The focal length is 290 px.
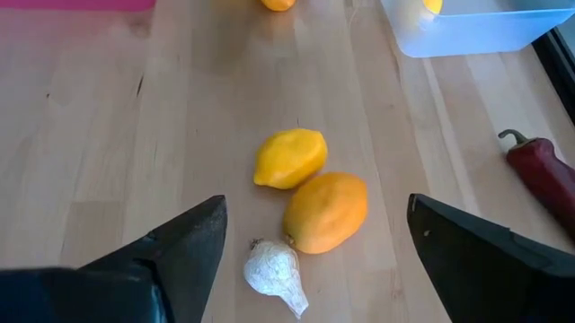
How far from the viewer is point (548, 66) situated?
0.35 metres

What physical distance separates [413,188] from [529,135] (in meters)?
0.16

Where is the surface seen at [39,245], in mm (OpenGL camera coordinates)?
(-203, -70, -237)

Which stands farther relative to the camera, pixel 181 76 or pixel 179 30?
pixel 179 30

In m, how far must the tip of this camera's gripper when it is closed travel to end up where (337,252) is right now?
0.16

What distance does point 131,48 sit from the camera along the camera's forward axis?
0.32 m

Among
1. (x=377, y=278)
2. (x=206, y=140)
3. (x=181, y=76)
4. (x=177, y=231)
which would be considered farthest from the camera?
(x=181, y=76)

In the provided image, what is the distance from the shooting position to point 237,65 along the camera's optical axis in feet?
1.06

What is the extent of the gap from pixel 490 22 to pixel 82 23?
0.45 meters

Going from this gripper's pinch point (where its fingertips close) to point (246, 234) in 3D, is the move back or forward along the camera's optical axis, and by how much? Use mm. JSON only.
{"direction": "forward", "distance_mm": 145}

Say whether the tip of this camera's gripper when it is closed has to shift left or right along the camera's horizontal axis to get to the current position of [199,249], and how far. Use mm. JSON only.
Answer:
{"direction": "left", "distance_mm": 35}

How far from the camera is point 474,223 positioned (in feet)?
0.26

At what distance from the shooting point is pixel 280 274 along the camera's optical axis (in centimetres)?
21.3

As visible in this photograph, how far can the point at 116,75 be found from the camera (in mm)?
307

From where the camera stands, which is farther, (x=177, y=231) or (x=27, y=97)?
(x=27, y=97)

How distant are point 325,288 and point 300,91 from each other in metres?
0.20

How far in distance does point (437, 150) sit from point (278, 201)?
17.5 cm

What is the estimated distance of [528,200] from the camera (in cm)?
28.7

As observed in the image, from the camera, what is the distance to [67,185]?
258 mm

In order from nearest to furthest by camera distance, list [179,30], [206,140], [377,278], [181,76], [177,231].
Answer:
[177,231] → [377,278] → [206,140] → [181,76] → [179,30]

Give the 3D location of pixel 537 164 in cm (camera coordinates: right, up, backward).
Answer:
(23.7, -0.4, -27.2)

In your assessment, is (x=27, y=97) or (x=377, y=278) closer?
(x=377, y=278)

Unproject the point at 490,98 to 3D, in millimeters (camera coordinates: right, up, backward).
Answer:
(236, 72, -335)

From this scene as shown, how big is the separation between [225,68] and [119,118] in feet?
0.39

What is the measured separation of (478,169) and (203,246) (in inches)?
12.06

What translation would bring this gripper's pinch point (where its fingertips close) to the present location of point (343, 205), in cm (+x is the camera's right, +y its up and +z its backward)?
(3.2, -1.5, -10.9)

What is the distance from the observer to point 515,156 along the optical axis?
0.950 feet
